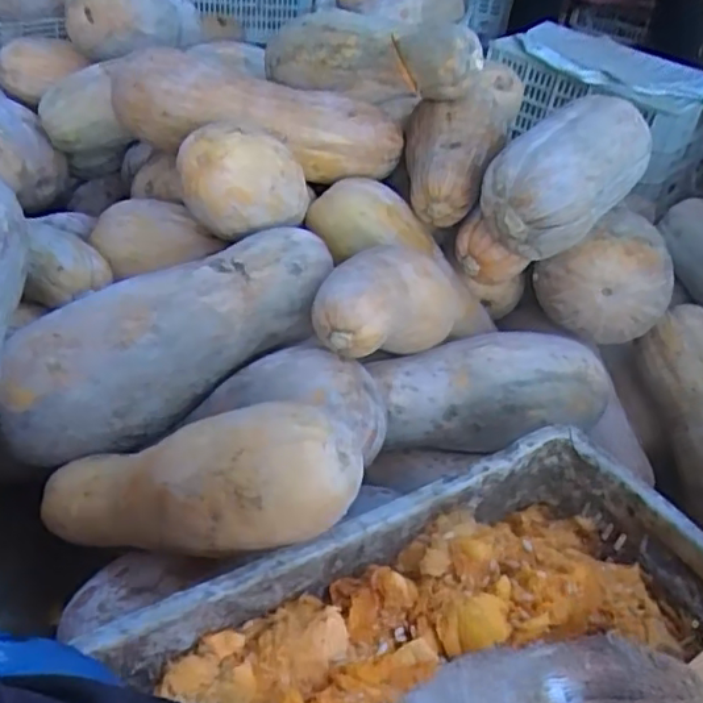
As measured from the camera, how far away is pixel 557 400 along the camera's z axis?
90.2 cm

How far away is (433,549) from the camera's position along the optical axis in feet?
2.196

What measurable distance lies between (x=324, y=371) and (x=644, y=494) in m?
0.328

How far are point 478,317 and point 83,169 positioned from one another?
2.674 feet

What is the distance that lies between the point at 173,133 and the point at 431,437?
573 millimetres

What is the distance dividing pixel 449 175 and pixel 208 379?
1.464 ft

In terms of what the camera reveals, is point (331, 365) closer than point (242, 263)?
Yes

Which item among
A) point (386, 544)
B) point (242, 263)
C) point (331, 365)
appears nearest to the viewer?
point (386, 544)

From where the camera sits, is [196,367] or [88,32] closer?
[196,367]

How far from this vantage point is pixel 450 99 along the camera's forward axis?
1083 mm

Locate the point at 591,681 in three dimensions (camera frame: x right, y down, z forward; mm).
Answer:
(79, 109, 244)

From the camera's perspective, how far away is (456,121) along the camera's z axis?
1.045 m

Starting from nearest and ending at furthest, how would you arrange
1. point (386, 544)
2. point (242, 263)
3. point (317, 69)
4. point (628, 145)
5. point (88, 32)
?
point (386, 544) → point (242, 263) → point (628, 145) → point (317, 69) → point (88, 32)

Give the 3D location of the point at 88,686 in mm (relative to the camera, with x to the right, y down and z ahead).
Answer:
(-102, 130, 287)

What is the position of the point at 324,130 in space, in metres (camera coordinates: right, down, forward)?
(-0.039, -0.319, 1.071)

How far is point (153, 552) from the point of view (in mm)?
688

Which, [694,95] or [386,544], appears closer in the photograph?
[386,544]

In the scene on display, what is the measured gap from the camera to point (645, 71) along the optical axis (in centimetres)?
181.9

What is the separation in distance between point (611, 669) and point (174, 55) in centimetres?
100.7

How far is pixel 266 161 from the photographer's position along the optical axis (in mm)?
910

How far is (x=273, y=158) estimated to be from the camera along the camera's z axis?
0.917 m

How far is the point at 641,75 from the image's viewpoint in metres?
1.802

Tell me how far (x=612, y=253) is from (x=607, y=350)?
8.82 inches
